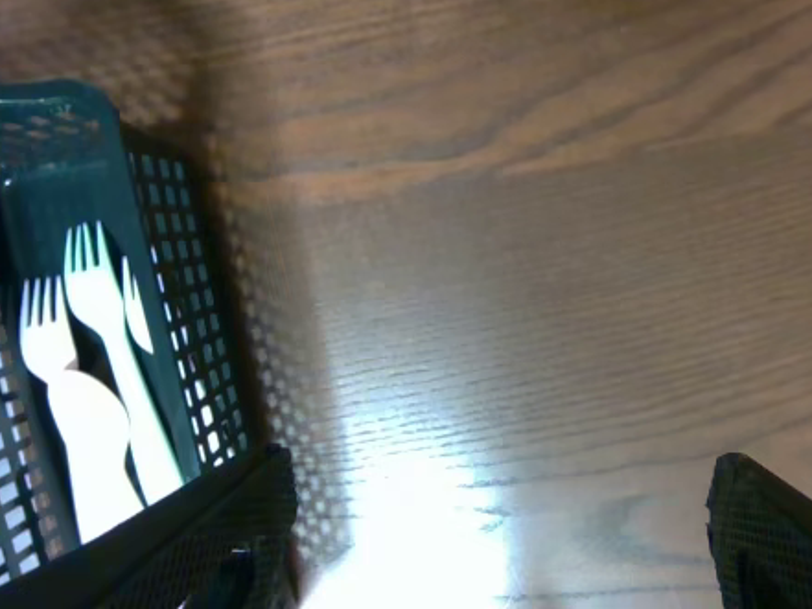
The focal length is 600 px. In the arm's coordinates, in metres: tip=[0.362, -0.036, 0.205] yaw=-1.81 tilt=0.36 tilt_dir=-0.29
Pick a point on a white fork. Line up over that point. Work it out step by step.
White fork: pixel (83, 403)
Spot straight below the gripper: (490, 312)
Error right in the picture: about -0.204 m
Error up in the picture: about -0.046 m
Picture right, in the arm's axes = (cos(yaw), sin(yaw)) = (cos(-1.81), sin(-1.81)) = (-0.237, -0.972)
Picture up, in the arm's axes = (-sin(yaw), cos(yaw)) = (0.972, -0.237)
Move = error right * picture right + error up * picture up = -0.204 * (-0.237, -0.972) + (-0.046) * (0.972, -0.237) = (0.004, 0.209) m
Target = tip + move = (0.362, -0.036) + (0.004, 0.209) = (0.366, 0.173) m
Length of the move = sqrt(0.004^2 + 0.209^2) = 0.209 m
Lined up before moving (within 0.02 m)? 0.209 >= 0.02, so no
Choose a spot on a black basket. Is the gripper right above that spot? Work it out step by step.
Black basket: pixel (30, 164)
Spot straight below the gripper: (490, 312)
Error right in the picture: about -0.224 m
Error up in the picture: about 0.073 m
Picture right, in the arm's axes = (cos(yaw), sin(yaw)) = (cos(-1.81), sin(-1.81)) = (-0.237, -0.972)
Picture up, in the arm's axes = (-sin(yaw), cos(yaw)) = (0.972, -0.237)
Move = error right * picture right + error up * picture up = -0.224 * (-0.237, -0.972) + 0.073 * (0.972, -0.237) = (0.124, 0.200) m
Target = tip + move = (0.362, -0.036) + (0.124, 0.200) = (0.486, 0.164) m
Length of the move = sqrt(0.124^2 + 0.200^2) = 0.235 m
Lined up (within 0.02 m)? 0.235 >= 0.02, so no
